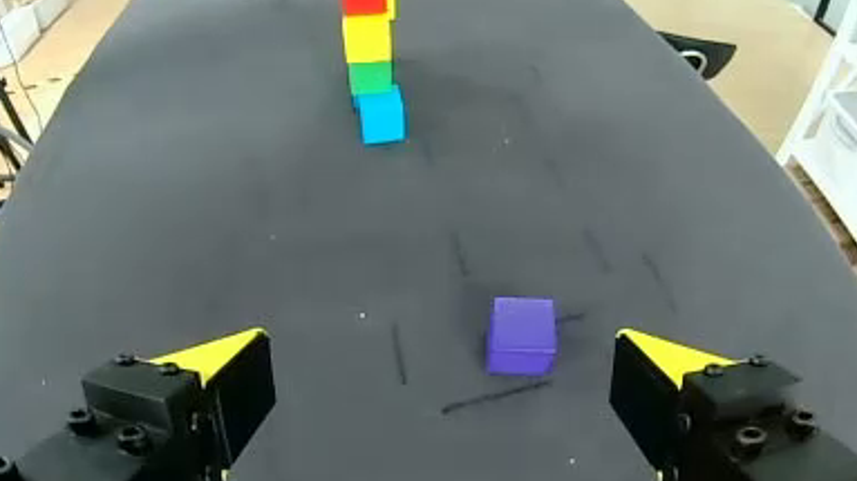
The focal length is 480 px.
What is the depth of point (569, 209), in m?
0.304
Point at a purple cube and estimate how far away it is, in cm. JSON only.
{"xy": [522, 336], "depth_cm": 20.8}
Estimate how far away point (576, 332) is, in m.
0.241
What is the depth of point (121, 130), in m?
0.345
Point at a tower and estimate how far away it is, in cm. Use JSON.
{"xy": [372, 45], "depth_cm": 30.8}
